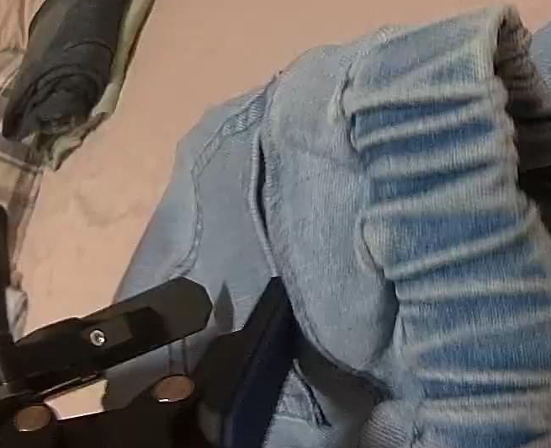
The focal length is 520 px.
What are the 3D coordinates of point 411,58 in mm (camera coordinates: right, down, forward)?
(21, -26, 78)

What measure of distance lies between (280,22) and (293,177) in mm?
277

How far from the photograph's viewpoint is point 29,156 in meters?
0.752

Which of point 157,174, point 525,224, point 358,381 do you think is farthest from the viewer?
point 157,174

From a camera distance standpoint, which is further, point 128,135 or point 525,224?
point 128,135

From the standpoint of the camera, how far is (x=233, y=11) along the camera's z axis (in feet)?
1.362

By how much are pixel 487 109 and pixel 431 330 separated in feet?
0.117

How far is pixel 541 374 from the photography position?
0.069m

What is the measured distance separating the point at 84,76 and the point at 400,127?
0.562 metres

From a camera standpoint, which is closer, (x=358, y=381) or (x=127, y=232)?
(x=358, y=381)

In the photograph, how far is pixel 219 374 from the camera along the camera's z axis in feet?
0.299

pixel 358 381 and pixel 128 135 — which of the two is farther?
pixel 128 135

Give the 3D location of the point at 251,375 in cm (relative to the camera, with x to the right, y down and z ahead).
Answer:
(-0.5, 2.7, 9.1)

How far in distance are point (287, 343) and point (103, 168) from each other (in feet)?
1.557

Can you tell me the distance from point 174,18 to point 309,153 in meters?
0.494

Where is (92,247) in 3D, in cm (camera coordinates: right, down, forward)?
(-18.0, 2.6, 48.7)

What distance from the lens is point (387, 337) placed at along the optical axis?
0.089 m

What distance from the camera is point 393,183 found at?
0.081 metres

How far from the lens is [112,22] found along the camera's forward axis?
58.7cm

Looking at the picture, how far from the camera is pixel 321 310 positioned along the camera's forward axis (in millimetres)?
100

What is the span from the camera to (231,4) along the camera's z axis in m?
0.423

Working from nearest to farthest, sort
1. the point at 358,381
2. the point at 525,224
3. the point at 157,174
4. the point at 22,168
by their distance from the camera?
the point at 525,224, the point at 358,381, the point at 157,174, the point at 22,168
